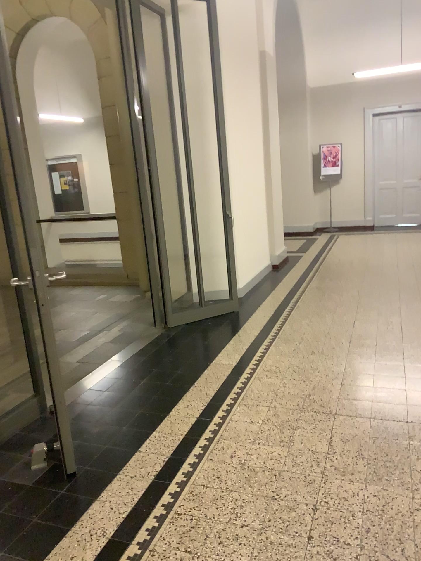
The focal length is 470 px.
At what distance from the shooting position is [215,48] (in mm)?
4434

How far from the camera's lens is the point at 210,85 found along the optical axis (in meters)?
4.51

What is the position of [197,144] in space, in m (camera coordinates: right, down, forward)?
(-0.12, -1.27, 4.56)

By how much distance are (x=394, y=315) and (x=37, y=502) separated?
340 centimetres

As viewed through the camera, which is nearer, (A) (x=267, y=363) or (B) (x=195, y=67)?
(A) (x=267, y=363)

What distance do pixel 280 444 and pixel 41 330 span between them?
1390 mm

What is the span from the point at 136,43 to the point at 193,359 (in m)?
2.77

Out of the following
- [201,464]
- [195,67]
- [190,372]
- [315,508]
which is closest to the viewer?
[315,508]

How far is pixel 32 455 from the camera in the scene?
2531 mm

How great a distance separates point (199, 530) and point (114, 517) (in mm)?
401

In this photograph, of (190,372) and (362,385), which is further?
(190,372)

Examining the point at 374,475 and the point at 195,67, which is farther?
the point at 195,67

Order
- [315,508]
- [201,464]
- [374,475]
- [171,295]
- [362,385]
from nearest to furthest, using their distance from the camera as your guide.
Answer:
[315,508] < [374,475] < [201,464] < [362,385] < [171,295]

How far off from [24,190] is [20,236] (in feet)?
0.97

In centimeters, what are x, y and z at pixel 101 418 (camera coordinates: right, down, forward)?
(-69, 91, 295)

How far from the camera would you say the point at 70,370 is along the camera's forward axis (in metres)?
3.73

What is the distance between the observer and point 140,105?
4.18 metres

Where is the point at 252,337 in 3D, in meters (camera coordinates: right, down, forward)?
(0.38, 0.56, 4.15)

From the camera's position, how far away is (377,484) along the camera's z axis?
2162 millimetres

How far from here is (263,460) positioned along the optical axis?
2.41 m

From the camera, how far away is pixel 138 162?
4.30 metres

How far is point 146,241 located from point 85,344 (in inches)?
44.3

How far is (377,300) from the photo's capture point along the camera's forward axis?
487 cm
